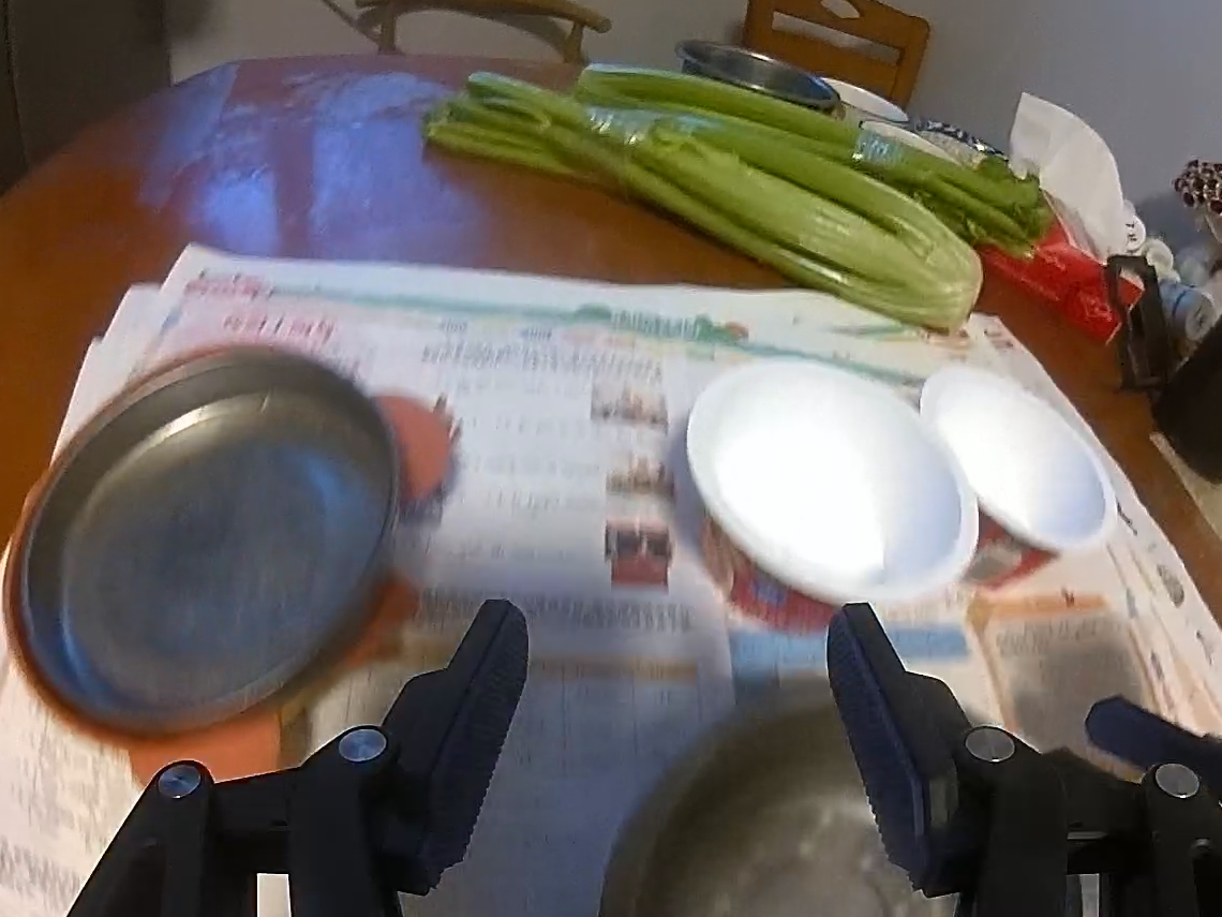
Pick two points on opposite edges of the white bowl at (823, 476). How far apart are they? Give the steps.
Physical size ~ 10.6 cm
Edge pixels: (703, 392), (960, 575)
Apparent size = sqrt((960 - 703)**2 + (575 - 392)**2) = 315 px
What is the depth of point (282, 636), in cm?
15.4
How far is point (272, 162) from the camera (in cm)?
36.2
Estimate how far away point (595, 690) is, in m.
0.199
